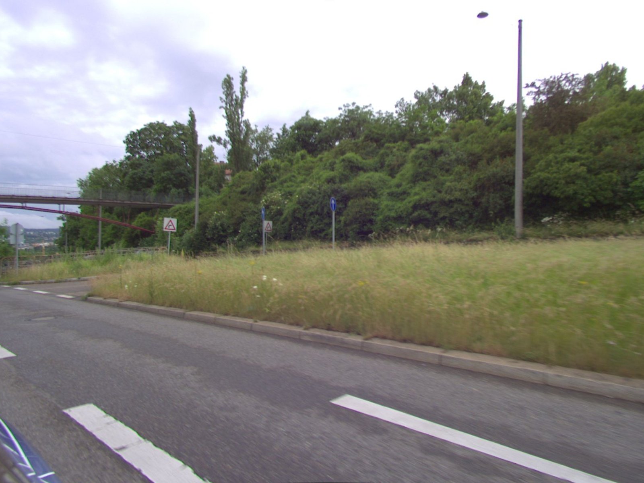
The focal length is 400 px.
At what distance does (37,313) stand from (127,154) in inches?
2703

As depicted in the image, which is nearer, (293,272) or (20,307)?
(293,272)

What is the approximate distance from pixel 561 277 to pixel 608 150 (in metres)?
16.1

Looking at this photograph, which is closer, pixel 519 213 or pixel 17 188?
pixel 519 213

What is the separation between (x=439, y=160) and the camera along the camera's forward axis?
90.7 feet

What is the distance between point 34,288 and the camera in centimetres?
1942

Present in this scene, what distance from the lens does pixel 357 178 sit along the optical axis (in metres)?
33.7

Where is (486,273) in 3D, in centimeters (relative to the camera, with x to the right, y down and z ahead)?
(298, 55, 721)

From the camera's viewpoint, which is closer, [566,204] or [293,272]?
[293,272]

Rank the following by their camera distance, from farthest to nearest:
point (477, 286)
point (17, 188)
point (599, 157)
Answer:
1. point (17, 188)
2. point (599, 157)
3. point (477, 286)

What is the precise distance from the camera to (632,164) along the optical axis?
18180 mm

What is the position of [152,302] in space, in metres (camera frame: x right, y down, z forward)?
(-4.31, 1.52, 10.39)

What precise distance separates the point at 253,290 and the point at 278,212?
1105 inches

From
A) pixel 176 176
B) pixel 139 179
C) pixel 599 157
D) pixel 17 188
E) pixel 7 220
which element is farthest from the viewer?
pixel 139 179

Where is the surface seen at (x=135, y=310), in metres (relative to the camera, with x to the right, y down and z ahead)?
(-4.76, 1.72, 10.37)

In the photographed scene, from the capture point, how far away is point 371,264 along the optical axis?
27.8 ft

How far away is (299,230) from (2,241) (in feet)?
63.0

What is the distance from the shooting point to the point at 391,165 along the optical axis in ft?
110

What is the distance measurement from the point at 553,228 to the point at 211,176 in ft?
193

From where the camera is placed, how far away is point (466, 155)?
2829 cm

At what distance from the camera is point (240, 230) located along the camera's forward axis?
38.2 metres

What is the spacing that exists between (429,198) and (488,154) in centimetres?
572

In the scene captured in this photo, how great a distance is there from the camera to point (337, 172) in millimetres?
34114
